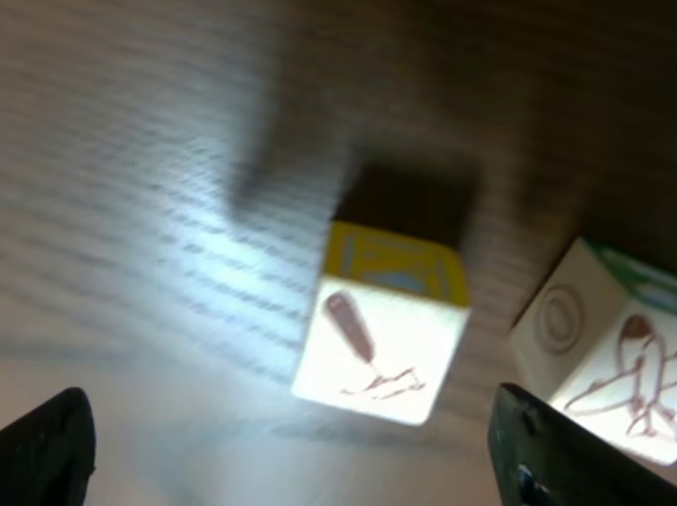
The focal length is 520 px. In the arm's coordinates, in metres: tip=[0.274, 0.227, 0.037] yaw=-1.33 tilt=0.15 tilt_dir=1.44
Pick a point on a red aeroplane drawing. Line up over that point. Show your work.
Red aeroplane drawing: at (652, 370)
Where the gripper would land: (293, 373)
Offset right in the image ≈ 0.068 m
Offset up in the image ≈ 0.009 m
Image right, in the arm's axes = (cos(yaw), sin(yaw)) = (cos(-1.33), sin(-1.33)) = (0.238, -0.971)
Image up, in the arm's axes = (-sin(yaw), cos(yaw)) = (0.971, 0.238)
Move = offset right × image right + offset up × image up = 0.068 × (0.238, -0.971) + 0.009 × (0.971, 0.238) = (0.025, -0.064) m
Target = tip + move = (0.274, 0.227) + (0.025, -0.064) = (0.299, 0.163) m
Length of the move = √(0.025² + (-0.064)²) = 0.069 m
Lined up to begin with (within 0.02 m)? 0.069 ≥ 0.02, so no
